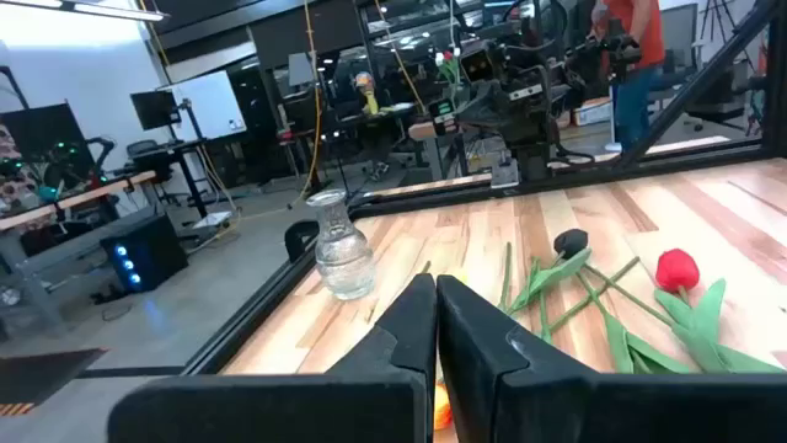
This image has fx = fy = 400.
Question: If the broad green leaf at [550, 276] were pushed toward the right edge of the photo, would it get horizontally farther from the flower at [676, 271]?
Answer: no

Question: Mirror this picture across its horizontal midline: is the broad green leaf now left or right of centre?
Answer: right

